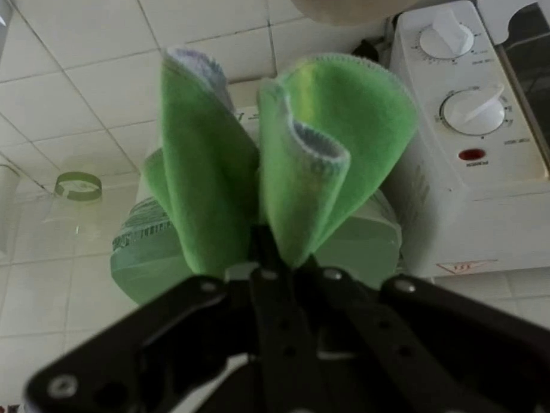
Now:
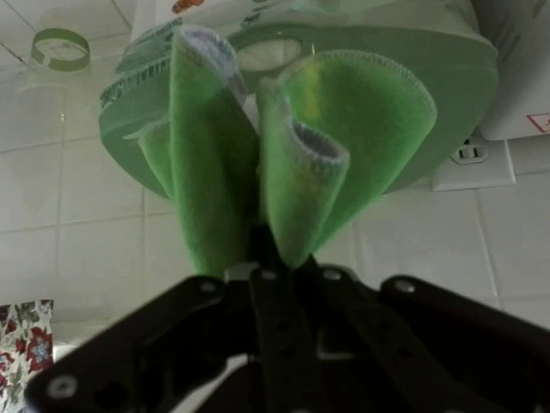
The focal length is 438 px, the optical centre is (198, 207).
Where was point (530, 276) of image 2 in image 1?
hidden
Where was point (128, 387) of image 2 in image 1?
on the gripper
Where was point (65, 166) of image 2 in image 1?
[74, 278]
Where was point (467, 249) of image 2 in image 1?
hidden
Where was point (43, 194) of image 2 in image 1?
[53, 302]
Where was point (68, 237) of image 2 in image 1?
[72, 342]
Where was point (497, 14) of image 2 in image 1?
[405, 191]
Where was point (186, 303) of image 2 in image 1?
on the gripper
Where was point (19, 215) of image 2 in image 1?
[30, 321]
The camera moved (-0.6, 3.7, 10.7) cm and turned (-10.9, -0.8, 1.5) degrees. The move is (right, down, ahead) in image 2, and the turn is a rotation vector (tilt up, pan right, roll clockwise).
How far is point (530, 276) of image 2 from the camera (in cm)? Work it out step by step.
In image 1: hidden, so can't triangulate
Depth by eye ≈ 38.6 cm
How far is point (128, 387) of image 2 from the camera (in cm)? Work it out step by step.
In image 1: it moves with the camera, so can't triangulate
Depth by eye ≈ 8.7 cm
